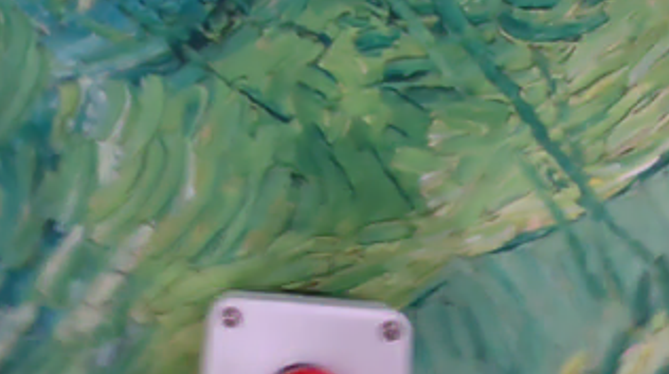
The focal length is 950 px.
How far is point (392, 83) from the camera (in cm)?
41.8
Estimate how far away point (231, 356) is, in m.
0.343
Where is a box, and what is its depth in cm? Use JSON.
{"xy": [282, 337], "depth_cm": 34.3}
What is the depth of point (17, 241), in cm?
41.6
